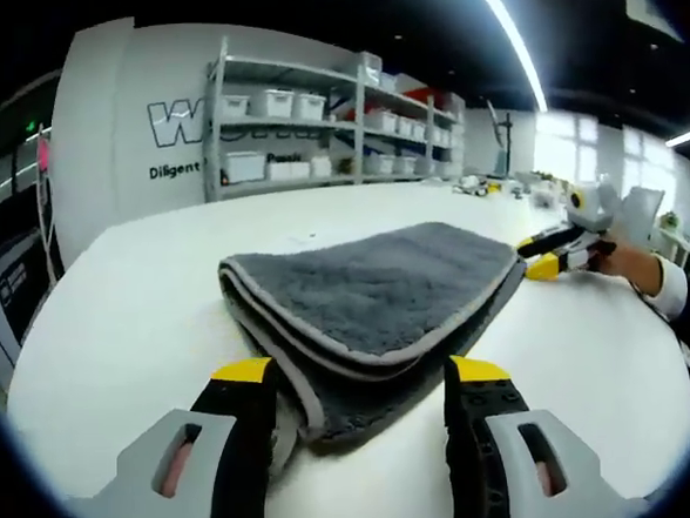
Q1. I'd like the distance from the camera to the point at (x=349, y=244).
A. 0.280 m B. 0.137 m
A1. A. 0.280 m

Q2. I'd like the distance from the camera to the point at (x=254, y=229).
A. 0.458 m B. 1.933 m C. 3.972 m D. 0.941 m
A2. A. 0.458 m

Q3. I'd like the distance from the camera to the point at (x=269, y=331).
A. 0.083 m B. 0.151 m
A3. B. 0.151 m

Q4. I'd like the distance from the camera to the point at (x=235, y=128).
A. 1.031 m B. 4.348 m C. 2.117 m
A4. C. 2.117 m

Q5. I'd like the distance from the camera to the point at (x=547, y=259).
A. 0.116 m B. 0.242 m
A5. B. 0.242 m

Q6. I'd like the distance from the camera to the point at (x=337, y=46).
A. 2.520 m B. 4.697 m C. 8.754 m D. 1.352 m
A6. A. 2.520 m

